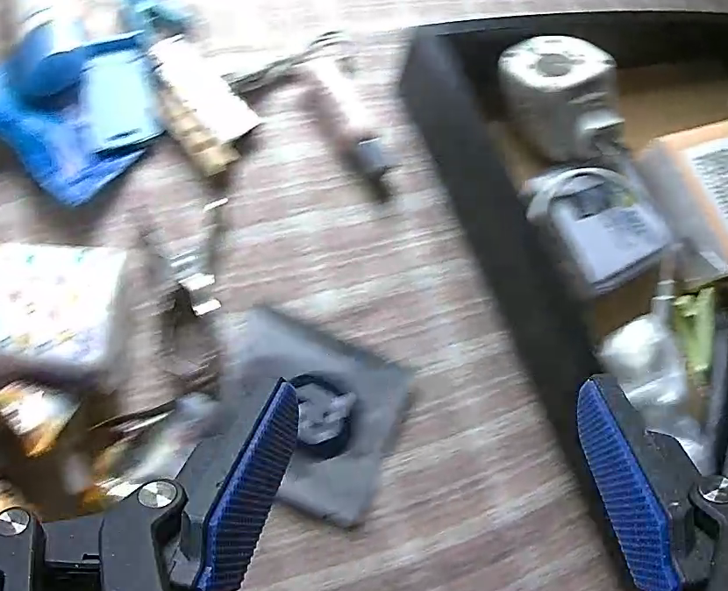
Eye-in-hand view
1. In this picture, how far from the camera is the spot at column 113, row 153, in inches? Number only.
9.5
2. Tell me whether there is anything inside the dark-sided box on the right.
Yes, several items.
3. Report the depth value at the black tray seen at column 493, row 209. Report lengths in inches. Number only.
9.4
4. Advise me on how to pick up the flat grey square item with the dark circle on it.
Grip it gently by two opposite edges and keep it level as you lift.
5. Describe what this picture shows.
A gripper with blue-lined fingers is held over a striped cloth surface scattered with assorted items, with a dark-sided box of objects on the right.
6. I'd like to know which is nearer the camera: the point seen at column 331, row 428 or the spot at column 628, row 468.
spot at column 628, row 468
